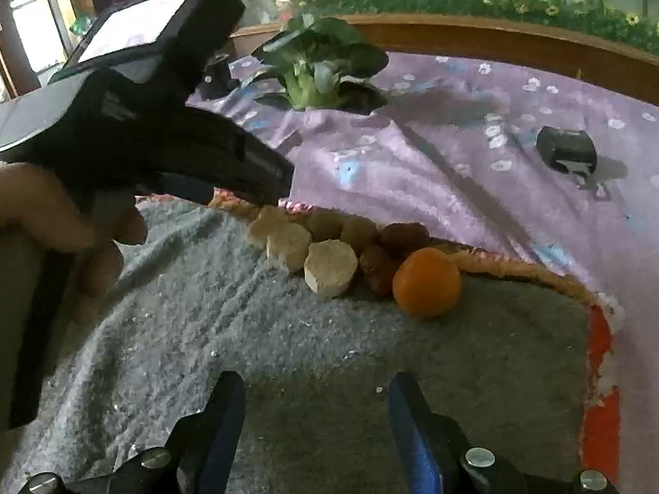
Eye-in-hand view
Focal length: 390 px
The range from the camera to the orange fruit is 7.0 in.
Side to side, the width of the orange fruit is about 1.4 in.
